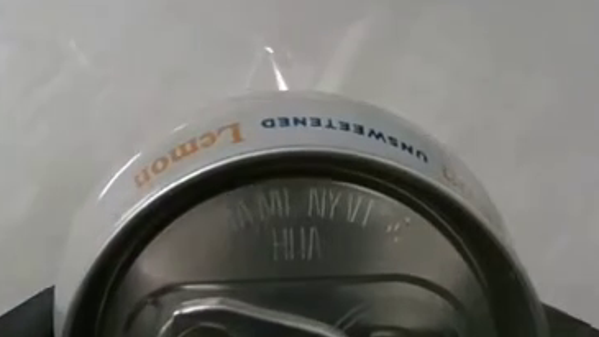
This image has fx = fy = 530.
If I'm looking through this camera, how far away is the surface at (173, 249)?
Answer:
Roughly 0.069m.
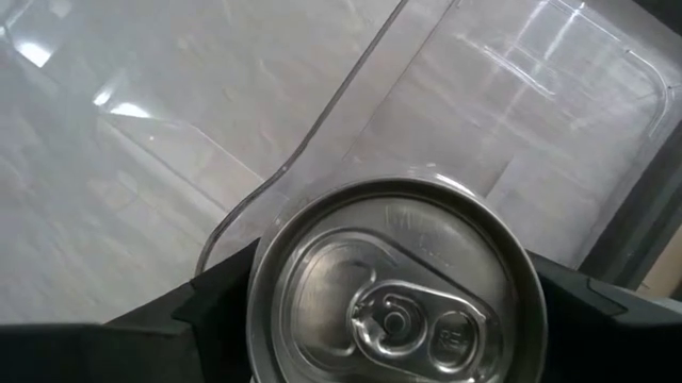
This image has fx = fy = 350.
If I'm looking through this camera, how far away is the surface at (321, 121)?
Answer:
Roughly 0.216m.
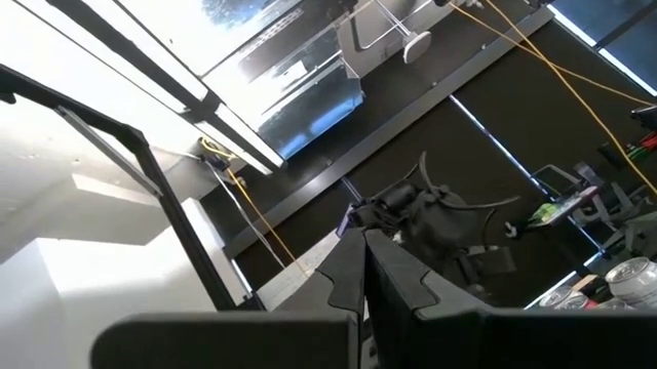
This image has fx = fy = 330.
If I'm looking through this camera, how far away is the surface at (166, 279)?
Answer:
Roughly 3.599m.
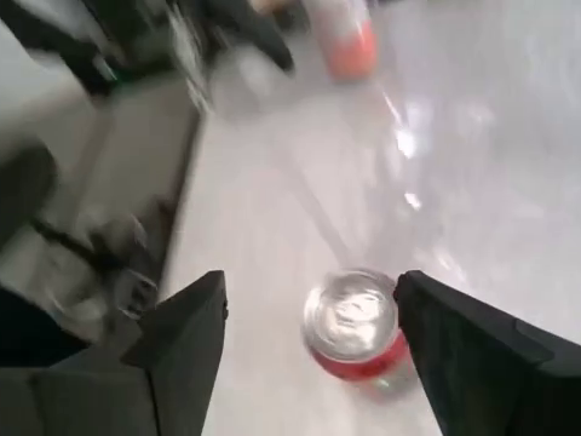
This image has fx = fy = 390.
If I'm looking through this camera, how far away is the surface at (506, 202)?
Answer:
Roughly 0.352m.
